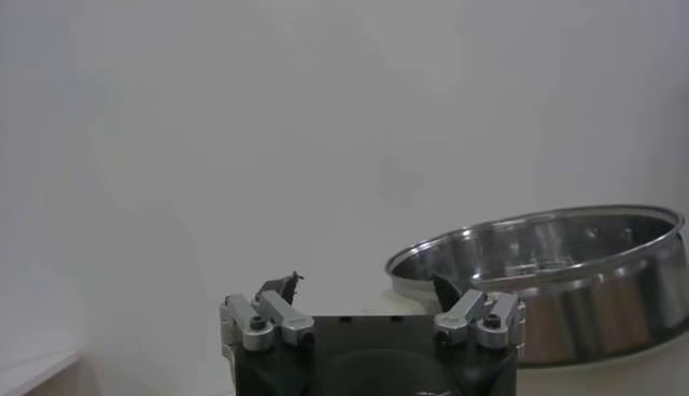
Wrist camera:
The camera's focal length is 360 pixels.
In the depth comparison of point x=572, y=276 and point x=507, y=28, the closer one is point x=572, y=276.
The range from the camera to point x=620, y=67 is 78.5 centimetres.
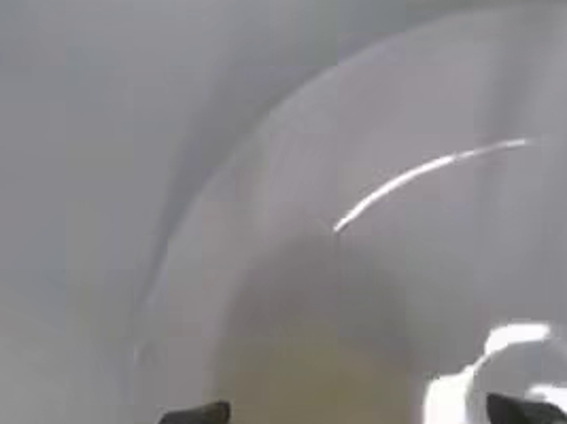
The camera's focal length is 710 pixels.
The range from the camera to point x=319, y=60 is 29.0 centimetres.
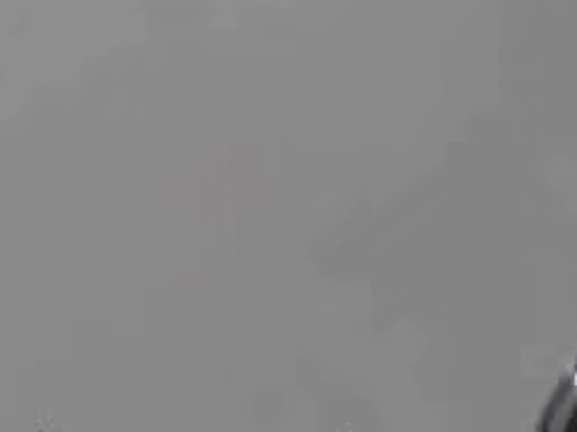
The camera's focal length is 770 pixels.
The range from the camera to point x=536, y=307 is 66.7 centimetres.
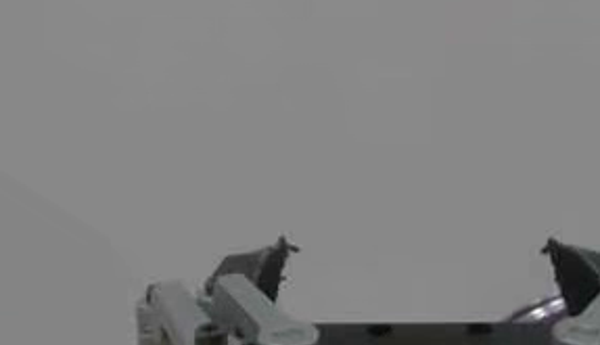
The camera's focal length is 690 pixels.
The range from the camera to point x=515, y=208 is 70.2 centimetres.
